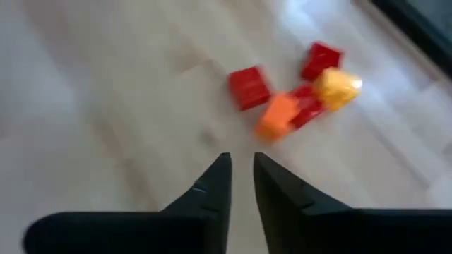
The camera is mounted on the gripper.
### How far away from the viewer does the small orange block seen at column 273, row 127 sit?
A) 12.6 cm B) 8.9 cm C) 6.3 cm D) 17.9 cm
D)

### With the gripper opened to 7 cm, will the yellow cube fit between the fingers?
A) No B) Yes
B)

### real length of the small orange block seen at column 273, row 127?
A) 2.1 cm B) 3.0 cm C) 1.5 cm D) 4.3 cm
D)

